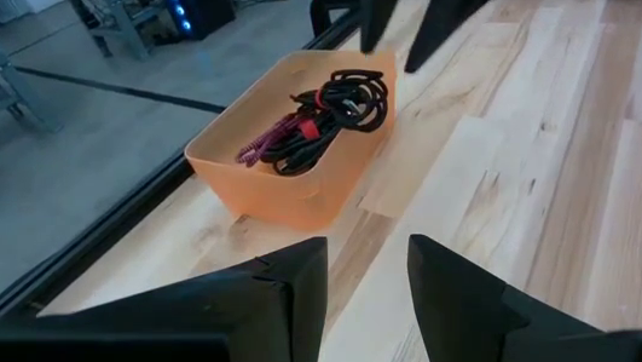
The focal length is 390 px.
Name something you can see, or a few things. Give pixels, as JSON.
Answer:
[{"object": "cables", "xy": [324, 118]}]

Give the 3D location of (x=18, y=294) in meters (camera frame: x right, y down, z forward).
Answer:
(-0.247, 0.093, 0.321)

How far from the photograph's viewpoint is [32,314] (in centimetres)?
31.6

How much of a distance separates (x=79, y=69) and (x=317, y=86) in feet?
13.012

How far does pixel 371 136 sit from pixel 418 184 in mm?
63

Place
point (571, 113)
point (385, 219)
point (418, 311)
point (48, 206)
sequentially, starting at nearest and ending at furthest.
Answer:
1. point (418, 311)
2. point (385, 219)
3. point (571, 113)
4. point (48, 206)

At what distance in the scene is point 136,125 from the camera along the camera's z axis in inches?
99.89

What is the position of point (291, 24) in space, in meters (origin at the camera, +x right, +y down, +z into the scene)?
(-0.236, -1.276, 3.223)

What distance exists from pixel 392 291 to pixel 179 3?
363.9 cm

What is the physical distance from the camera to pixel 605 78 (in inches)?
15.05

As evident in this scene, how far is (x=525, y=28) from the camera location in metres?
0.492

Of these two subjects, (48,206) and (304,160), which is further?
(48,206)

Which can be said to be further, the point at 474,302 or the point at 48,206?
the point at 48,206

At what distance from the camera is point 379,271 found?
0.915ft

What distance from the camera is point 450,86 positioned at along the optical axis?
1.420 feet

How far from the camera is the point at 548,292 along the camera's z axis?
239mm

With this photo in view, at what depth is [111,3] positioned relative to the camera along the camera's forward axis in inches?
121.20

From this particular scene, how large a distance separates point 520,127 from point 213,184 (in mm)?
282
